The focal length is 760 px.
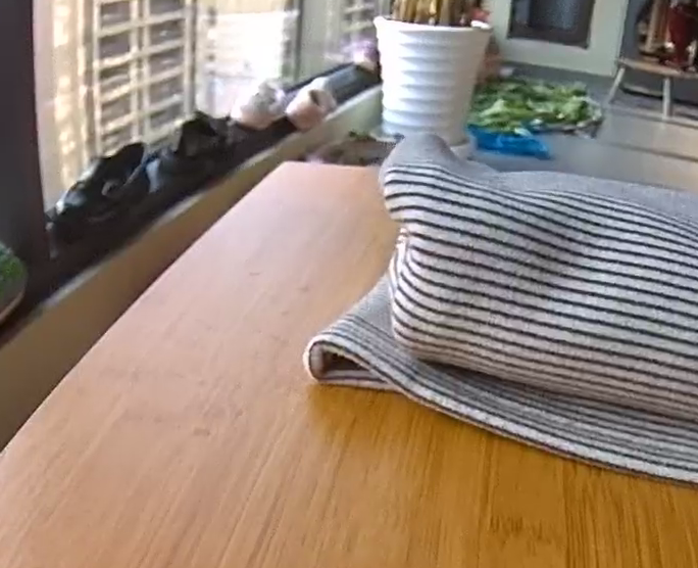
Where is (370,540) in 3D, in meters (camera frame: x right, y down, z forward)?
(0.005, 0.069, 0.198)

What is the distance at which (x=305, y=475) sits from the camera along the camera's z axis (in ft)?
0.74

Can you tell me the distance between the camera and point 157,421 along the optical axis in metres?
0.25

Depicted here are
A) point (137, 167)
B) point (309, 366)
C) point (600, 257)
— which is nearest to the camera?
point (600, 257)

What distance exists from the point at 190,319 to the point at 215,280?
3.6 cm

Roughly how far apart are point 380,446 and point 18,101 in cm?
92.2

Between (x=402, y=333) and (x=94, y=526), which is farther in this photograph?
(x=402, y=333)

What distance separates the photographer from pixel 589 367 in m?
0.22

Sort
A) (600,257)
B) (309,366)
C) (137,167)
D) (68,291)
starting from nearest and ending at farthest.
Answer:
(600,257), (309,366), (68,291), (137,167)

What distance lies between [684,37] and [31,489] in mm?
4092

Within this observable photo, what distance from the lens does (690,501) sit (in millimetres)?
209

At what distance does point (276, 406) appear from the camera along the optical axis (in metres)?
0.26

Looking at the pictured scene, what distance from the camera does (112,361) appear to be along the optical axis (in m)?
0.29

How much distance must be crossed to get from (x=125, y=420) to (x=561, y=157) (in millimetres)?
2432

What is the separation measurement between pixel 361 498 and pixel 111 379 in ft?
0.37

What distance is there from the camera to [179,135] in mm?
1419

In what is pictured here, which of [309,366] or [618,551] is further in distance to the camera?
[309,366]

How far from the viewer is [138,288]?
1226 millimetres

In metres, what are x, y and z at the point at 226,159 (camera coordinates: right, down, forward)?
(-0.258, -0.257, 1.556)

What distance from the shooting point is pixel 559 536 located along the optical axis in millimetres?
197

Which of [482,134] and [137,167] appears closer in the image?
[137,167]

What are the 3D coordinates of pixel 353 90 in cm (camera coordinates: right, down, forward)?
(-0.4, -58.0, 225.8)

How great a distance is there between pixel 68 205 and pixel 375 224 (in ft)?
2.82
